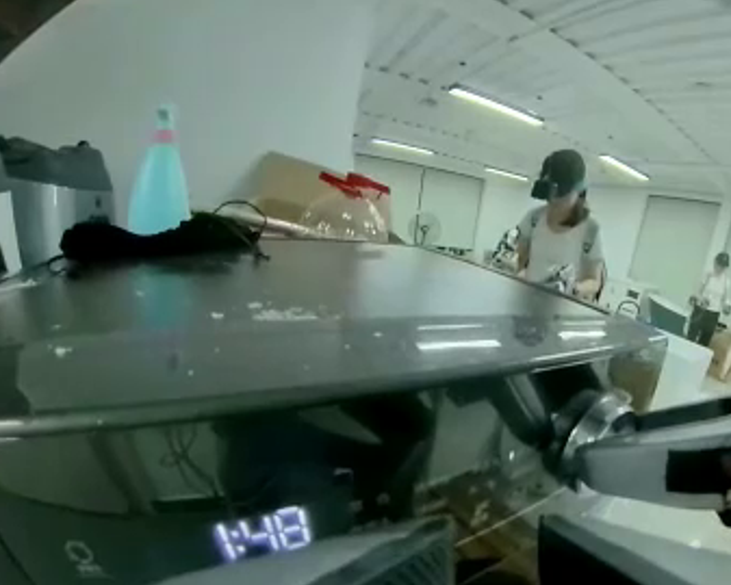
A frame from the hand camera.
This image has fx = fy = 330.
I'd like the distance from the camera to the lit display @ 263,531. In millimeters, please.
approx. 100 mm
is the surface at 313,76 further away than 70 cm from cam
yep
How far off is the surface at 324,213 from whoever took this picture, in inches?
approx. 36.5 in
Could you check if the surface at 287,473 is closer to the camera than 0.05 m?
nope
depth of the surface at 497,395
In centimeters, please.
approx. 11.9 cm
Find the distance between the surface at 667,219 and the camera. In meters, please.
approx. 3.936 m
